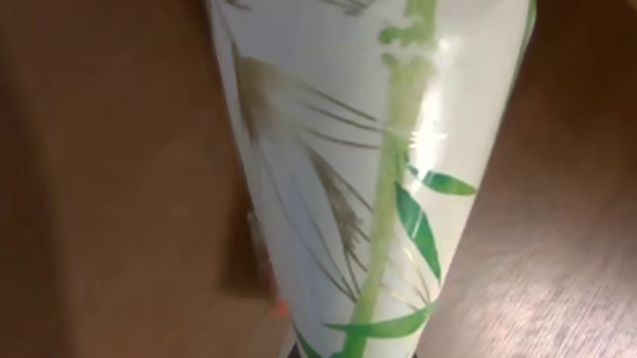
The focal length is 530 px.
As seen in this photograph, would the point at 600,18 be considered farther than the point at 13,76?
Yes

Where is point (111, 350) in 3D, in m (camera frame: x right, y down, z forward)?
(-0.089, 0.074, 0.232)

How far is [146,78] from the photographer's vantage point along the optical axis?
0.241 m

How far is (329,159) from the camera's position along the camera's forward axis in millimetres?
63

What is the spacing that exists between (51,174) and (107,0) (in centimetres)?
8.0

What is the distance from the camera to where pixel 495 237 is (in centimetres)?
28.0

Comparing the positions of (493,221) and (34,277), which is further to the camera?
(493,221)

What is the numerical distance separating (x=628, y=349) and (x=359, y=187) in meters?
0.312

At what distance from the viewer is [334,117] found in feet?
0.203

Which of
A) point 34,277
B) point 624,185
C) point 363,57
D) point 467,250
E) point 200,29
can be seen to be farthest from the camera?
point 624,185

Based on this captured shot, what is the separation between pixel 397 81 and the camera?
2.39 inches

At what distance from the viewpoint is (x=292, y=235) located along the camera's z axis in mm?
66

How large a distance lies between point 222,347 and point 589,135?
0.234 metres

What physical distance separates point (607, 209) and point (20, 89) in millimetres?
309

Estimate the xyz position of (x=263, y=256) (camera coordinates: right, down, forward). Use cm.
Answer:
(-2.5, 3.7, 25.1)

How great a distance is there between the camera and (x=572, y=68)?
298mm

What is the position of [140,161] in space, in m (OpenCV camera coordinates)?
(-0.079, -0.008, 0.239)

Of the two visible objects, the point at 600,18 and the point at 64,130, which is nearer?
the point at 64,130

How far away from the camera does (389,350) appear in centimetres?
6.4

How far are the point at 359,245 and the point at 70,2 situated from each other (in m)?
0.223

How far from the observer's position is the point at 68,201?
0.231 m

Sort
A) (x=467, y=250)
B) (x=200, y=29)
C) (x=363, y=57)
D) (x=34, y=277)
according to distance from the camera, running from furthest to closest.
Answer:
(x=467, y=250) > (x=200, y=29) > (x=34, y=277) > (x=363, y=57)

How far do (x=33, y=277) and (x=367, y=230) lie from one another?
0.209m
